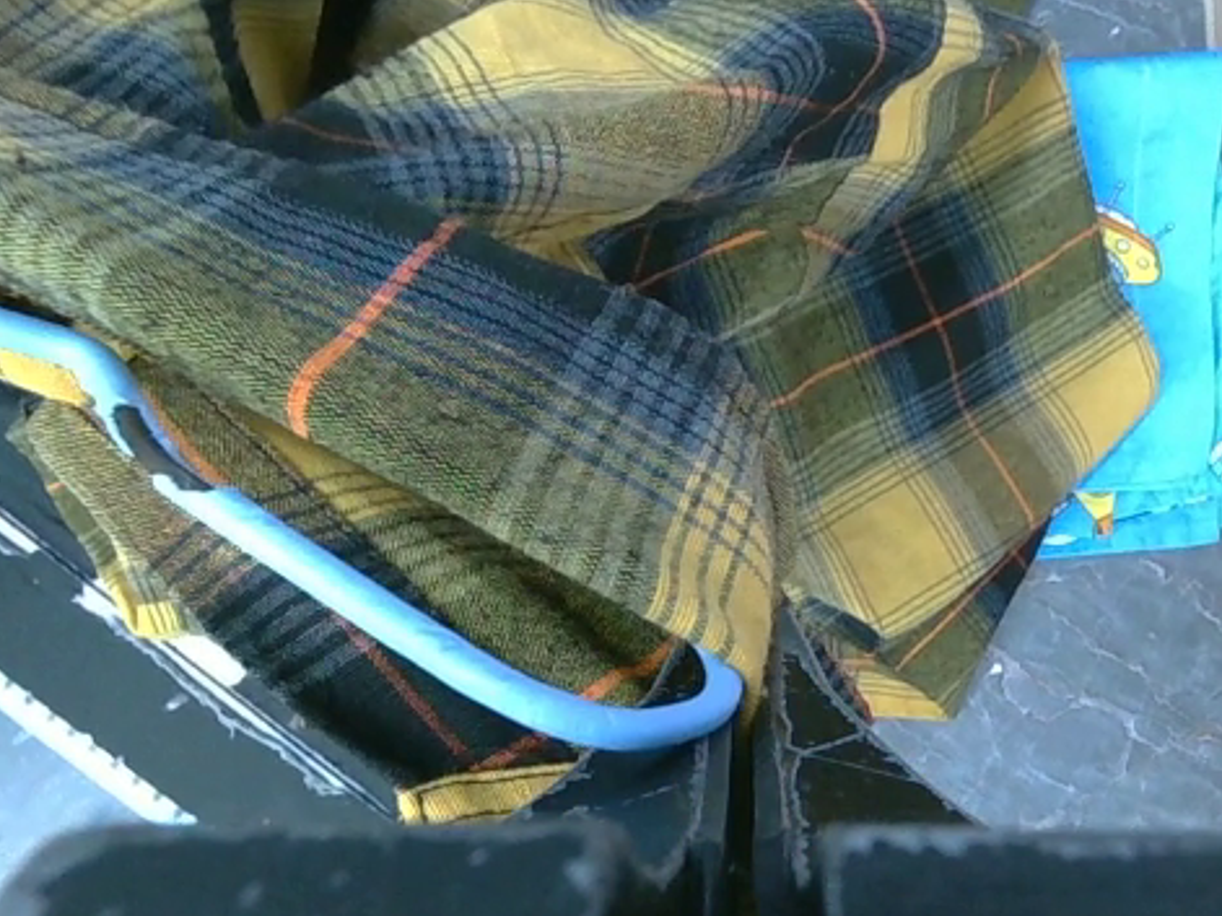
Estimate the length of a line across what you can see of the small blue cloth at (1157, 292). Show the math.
Real size ≈ 18.9 cm
Opposite edges: (1144, 548), (1171, 54)
Apparent size = sqrt((1171 - 1144)^2 + (548 - 54)^2) = 495 px
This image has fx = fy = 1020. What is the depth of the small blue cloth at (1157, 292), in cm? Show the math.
Distance = focal length * real size / apparent size = 1020 * 18.9 / 495 = 38.9 cm
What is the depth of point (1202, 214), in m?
0.391
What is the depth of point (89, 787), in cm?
42.1
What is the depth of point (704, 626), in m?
0.108
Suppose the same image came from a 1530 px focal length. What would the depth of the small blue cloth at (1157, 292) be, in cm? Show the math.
Distance = focal length * real size / apparent size = 1530 * 18.9 / 495 = 58.4 cm
